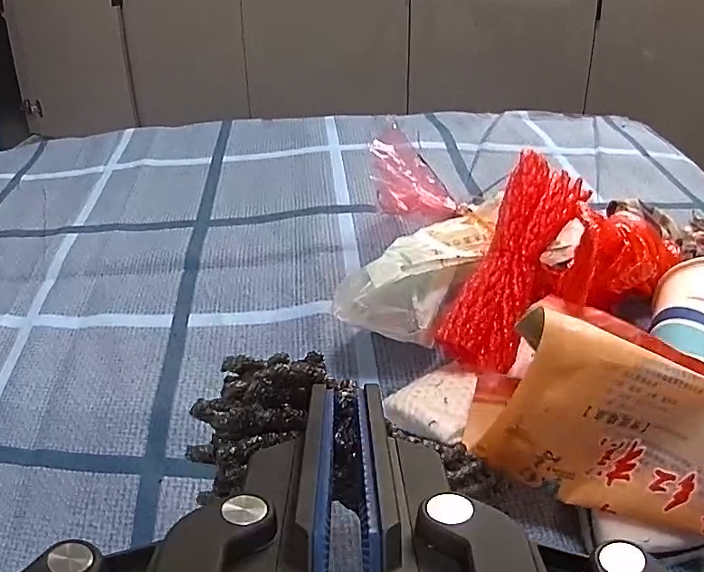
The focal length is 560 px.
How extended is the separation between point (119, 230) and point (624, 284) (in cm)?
34.1

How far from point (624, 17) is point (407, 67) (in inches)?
20.74

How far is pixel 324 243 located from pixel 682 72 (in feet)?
3.69

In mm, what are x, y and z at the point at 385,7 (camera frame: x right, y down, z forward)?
(81, -636, 1170)

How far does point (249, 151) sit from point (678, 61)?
3.496 feet

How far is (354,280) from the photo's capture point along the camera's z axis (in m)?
0.26

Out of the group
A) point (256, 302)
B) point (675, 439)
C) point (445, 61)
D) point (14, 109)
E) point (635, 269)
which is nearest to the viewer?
point (675, 439)

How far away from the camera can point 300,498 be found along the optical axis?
0.08 meters

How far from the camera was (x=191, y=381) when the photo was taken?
0.28m

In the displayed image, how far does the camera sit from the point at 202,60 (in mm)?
1374

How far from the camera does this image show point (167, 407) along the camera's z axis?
262mm

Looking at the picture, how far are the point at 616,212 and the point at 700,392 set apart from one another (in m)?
0.18

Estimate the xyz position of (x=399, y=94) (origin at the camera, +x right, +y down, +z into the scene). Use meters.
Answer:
(0.116, -0.461, 1.295)

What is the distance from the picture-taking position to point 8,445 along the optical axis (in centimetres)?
23.4

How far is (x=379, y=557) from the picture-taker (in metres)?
0.07

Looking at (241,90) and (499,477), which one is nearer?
(499,477)

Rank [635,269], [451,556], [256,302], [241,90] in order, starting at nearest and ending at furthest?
1. [451,556]
2. [635,269]
3. [256,302]
4. [241,90]

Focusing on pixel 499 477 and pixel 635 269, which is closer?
pixel 499 477

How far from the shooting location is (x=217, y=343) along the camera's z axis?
0.982ft

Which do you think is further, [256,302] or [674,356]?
[256,302]

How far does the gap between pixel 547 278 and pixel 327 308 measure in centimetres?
12.7

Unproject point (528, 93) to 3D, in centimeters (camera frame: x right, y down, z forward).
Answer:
(41.3, -44.3, 120.0)

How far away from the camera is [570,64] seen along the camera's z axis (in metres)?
1.13
